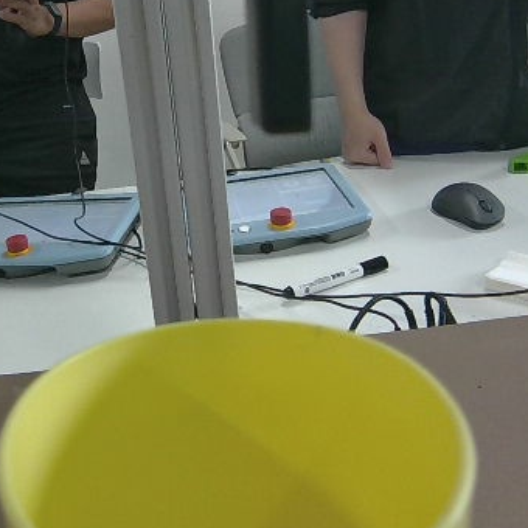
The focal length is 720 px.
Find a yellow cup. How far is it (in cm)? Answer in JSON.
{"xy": [224, 429], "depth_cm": 14.4}
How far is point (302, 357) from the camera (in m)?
0.141
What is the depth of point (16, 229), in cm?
105.2
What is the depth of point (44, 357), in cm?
77.2
